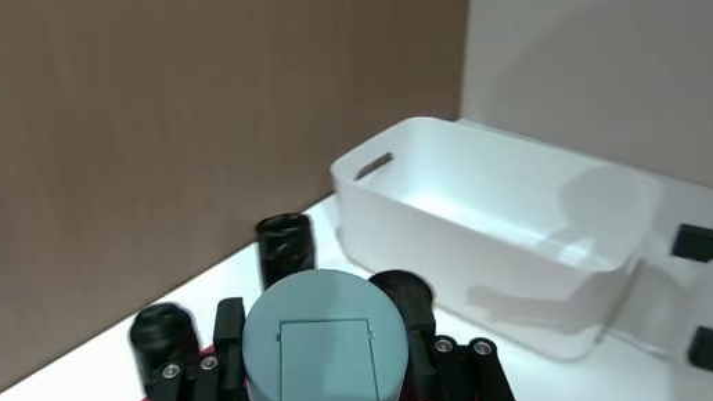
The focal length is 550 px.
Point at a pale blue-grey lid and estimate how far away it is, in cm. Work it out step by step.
Position in the image: (316, 364)
Opposite edges: (242, 356), (408, 341)
Apparent size = √((408 - 242)² + (356 - 341)²) = 167 px
Real size ≈ 5.0 cm
Distance from the camera = focal length × real size / apparent size = 550 × 5.0 / 167 = 16.5 cm
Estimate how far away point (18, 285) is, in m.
0.481
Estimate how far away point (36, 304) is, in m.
0.498
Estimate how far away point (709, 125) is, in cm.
70.0
